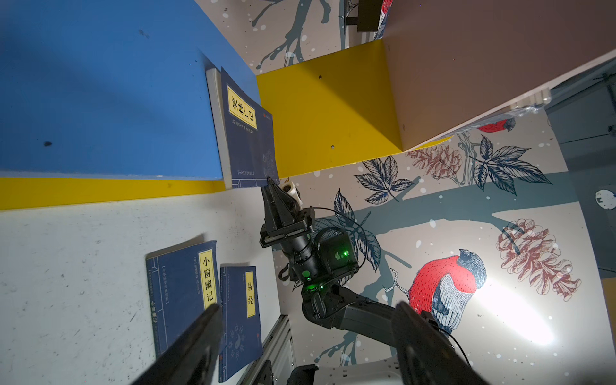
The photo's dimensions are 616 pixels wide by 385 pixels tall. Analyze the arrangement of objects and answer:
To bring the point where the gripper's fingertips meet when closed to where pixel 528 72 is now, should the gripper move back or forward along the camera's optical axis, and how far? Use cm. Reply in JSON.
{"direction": "forward", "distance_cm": 3.3}

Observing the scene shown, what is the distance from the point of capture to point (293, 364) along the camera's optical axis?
2.454ft

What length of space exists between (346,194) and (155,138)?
661 mm

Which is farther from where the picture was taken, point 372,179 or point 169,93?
point 372,179

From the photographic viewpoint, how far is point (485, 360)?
2.161ft

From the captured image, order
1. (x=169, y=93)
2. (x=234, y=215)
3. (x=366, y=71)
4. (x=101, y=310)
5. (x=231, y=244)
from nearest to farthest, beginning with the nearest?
1. (x=169, y=93)
2. (x=101, y=310)
3. (x=366, y=71)
4. (x=231, y=244)
5. (x=234, y=215)

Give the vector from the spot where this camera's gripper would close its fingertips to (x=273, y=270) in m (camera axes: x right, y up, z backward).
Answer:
(-0.112, -0.210, -0.634)

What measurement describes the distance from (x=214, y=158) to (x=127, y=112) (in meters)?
0.097

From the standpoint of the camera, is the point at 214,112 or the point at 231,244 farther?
the point at 231,244

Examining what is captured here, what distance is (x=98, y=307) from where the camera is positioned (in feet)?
0.757

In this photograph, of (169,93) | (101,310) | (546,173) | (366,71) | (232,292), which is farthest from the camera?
(546,173)

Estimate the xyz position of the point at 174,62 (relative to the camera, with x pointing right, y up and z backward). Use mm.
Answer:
(-123, 108, -201)

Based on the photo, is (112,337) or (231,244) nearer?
(112,337)

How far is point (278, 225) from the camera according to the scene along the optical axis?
14.67 inches

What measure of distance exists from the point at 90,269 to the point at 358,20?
19.29 inches

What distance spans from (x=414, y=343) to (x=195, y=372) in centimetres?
7.8

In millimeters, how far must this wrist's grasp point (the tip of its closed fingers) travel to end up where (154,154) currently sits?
152

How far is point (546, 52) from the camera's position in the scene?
0.379 ft

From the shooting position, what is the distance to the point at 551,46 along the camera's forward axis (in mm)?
112

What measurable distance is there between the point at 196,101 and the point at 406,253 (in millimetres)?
717

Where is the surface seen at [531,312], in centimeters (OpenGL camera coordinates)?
(66.0, -34.3, -63.7)

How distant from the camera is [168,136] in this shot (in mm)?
179

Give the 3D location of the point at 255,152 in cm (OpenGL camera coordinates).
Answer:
(-7.8, 4.9, -32.7)

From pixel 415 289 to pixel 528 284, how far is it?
313 millimetres

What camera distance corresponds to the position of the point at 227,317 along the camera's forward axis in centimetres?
42.9

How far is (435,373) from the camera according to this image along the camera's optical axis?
0.065 metres

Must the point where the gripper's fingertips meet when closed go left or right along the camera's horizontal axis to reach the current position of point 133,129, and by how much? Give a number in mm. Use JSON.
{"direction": "left", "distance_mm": 119}
